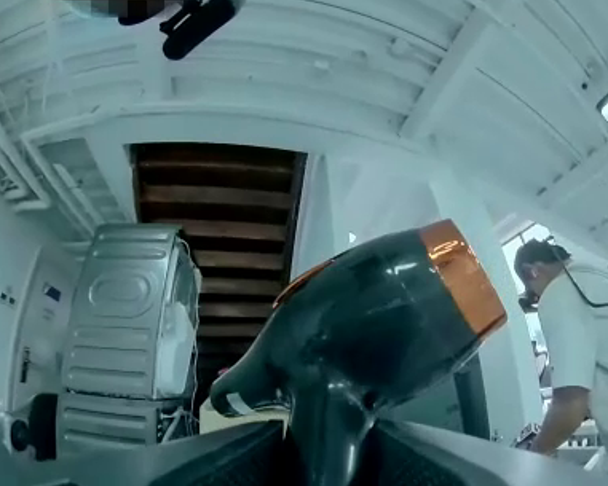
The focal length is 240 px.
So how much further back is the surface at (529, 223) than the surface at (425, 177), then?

around 9.6 feet

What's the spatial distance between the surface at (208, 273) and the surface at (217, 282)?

around 0.4 feet

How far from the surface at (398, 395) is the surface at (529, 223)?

around 23.8 feet

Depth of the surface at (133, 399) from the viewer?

around 2.4 feet

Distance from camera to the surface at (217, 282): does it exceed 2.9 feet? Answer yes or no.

yes

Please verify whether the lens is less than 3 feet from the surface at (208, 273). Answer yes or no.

no

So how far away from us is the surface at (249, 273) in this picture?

around 7.3 feet

